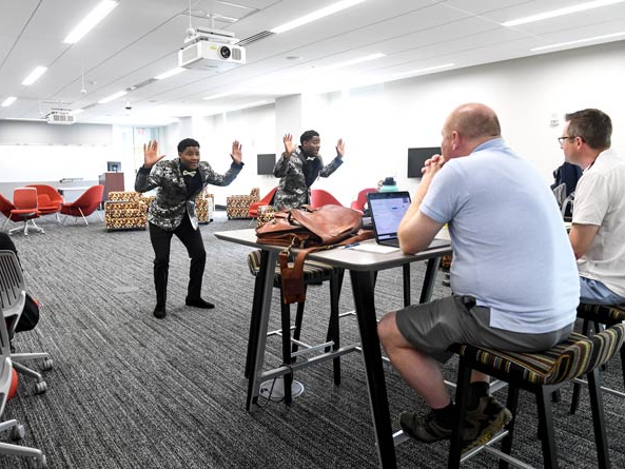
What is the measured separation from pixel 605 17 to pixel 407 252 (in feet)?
17.7

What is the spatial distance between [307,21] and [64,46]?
11.6 ft

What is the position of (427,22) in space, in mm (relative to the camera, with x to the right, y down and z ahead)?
(1346, -2484, 5676)

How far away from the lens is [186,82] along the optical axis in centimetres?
953

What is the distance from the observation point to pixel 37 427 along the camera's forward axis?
2.32 metres

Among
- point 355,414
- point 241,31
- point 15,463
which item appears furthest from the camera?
point 241,31

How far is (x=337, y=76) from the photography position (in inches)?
352

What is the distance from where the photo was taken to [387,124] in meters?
9.86

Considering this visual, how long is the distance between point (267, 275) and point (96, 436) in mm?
1091

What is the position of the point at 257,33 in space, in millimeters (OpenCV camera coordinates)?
(-686, -2517, 6022)

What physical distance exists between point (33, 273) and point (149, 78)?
15.5 ft

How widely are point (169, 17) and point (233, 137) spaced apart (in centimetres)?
939

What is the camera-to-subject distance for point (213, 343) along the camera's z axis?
3.45m

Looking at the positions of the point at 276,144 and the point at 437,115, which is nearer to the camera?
the point at 437,115

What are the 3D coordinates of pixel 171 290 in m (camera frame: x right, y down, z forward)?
(-1.47, 0.58, 5.00)

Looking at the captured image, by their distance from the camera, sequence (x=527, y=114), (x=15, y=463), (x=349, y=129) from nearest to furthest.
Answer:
(x=15, y=463) < (x=527, y=114) < (x=349, y=129)

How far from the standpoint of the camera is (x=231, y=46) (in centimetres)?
505

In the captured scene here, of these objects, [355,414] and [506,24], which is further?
[506,24]

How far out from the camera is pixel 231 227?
10.6 meters

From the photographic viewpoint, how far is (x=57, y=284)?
5.35 metres

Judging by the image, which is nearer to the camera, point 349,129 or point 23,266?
point 23,266

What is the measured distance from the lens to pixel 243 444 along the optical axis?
2.17 m

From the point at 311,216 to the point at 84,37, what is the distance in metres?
5.62
